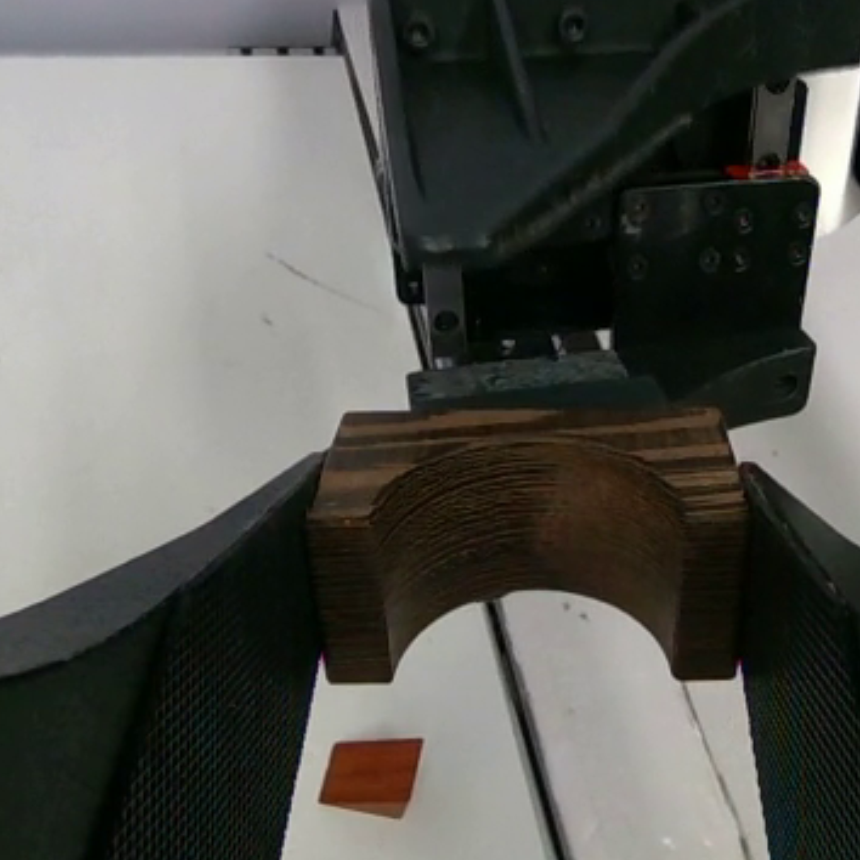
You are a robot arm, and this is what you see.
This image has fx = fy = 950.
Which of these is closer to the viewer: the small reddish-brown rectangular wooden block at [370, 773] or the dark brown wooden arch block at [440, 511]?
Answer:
dark brown wooden arch block
